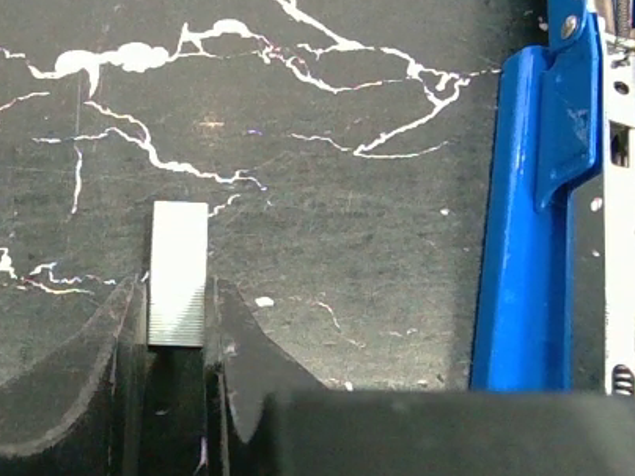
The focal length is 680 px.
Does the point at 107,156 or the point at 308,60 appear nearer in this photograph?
the point at 107,156

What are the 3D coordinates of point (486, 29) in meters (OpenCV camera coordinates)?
(0.047, -0.060, 0.202)

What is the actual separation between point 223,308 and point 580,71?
0.355 feet

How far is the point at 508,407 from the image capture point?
36 millimetres

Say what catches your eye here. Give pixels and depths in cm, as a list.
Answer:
- staple strip (178, 250): 15.0 cm
- table (14, 18): 16.4 cm
- open stapler (549, 222): 17.3 cm

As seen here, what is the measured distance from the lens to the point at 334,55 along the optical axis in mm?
185

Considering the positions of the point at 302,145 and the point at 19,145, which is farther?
the point at 302,145

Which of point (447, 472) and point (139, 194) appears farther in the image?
point (139, 194)

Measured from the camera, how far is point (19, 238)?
0.15m

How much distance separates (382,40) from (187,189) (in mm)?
71

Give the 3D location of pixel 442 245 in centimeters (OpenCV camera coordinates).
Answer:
(3.0, 0.2, 17.6)

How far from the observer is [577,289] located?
15.6 centimetres

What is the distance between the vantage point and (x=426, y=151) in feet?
0.60

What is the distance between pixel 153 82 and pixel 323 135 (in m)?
0.05

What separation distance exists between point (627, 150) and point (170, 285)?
4.26 inches

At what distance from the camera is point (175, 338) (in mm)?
144

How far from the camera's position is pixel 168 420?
144mm

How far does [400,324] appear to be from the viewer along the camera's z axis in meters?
0.17
